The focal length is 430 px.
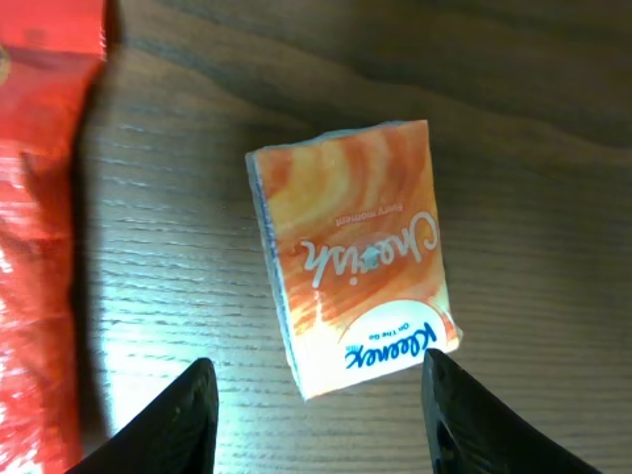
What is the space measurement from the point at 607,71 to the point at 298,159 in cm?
12.9

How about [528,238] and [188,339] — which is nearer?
[188,339]

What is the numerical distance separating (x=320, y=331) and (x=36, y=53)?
106 millimetres

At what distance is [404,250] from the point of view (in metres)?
0.13

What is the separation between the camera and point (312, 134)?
14.1 centimetres

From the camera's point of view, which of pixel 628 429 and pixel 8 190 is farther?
pixel 628 429

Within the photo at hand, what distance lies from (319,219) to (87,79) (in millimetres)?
72

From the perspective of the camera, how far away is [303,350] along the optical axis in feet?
0.41

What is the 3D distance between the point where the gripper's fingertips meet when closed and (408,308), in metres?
0.05

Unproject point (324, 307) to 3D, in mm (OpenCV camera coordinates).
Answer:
(2, 20, 123)

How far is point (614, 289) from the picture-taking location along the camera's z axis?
0.581 ft

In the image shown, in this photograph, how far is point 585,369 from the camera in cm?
18.1

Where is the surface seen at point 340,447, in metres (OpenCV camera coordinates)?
(0.009, 0.080, 0.163)

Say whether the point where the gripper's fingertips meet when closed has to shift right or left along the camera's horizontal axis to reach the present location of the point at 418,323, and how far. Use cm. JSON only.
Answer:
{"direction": "right", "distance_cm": 3.3}

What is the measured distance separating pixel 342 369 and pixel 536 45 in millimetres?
131

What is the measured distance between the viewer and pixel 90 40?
11.3 cm

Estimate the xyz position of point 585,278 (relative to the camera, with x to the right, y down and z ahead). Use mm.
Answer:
(109, 17, 173)

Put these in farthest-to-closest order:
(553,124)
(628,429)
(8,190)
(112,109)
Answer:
(628,429) → (553,124) → (112,109) → (8,190)

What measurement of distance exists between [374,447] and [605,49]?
0.568ft

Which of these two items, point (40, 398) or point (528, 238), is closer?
point (40, 398)

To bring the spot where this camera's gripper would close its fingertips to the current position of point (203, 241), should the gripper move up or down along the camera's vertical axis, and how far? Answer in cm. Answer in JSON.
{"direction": "up", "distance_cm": 3.3}

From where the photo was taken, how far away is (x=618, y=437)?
0.19 m

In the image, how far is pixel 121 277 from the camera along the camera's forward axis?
13.6cm

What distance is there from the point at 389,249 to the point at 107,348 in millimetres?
97

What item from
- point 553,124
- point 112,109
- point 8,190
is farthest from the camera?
point 553,124

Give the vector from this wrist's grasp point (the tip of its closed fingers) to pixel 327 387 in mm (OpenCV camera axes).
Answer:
(5, 11, 34)

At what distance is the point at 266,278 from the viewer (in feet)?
0.48
